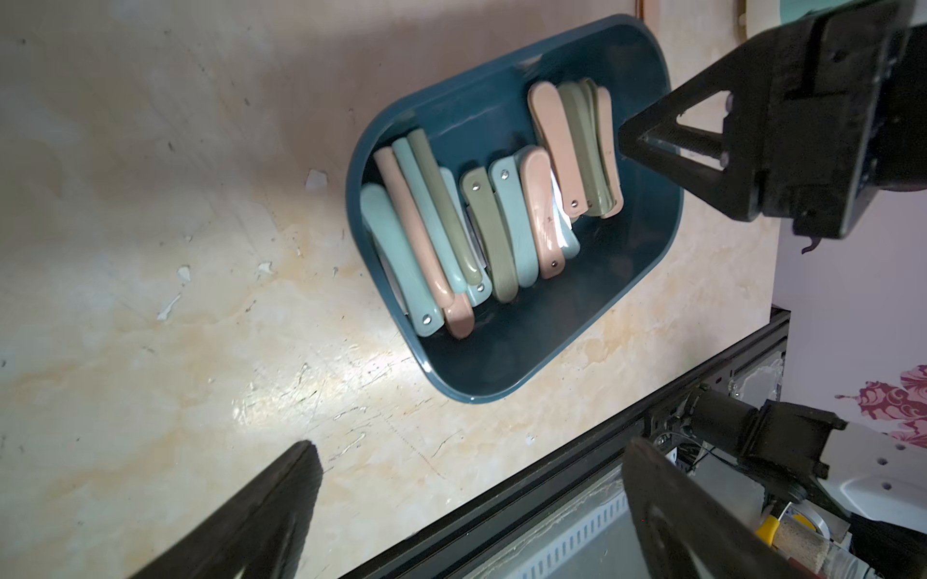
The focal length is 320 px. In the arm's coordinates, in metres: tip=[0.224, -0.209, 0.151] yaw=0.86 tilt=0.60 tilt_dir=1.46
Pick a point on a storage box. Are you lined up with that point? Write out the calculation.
Storage box: pixel (592, 290)
Where the gripper would land if lowered vertically: (363, 335)
Offset right in the picture ≈ 0.162 m
Offset up in the picture ≈ 0.021 m
Picture right, in the arm's axes = (cos(yaw), sin(yaw)) = (cos(0.86), sin(0.86)) = (0.652, 0.758)
Picture up, in the arm's axes = (-sin(yaw), cos(yaw)) = (-0.758, 0.652)
Move = offset right * picture right + offset up * picture up = 0.162 * (0.652, 0.758) + 0.021 * (-0.758, 0.652) = (0.090, 0.136) m
Target = tip + move = (0.224, -0.209) + (0.090, 0.136) = (0.314, -0.073) m
Distance to move = sqrt(0.090^2 + 0.136^2) = 0.163 m
Lined up (within 0.02 m)? 0.163 >= 0.02, so no
